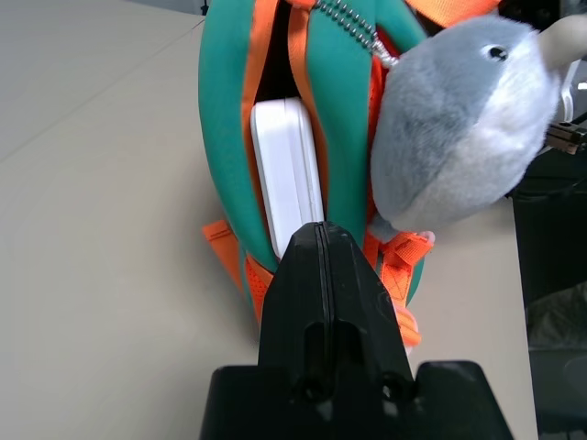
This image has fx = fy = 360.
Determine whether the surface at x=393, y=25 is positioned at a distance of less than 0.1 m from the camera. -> No
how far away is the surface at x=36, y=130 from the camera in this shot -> 0.447 m
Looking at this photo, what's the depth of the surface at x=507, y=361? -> 0.293 m
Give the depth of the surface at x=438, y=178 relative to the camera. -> 0.138 m
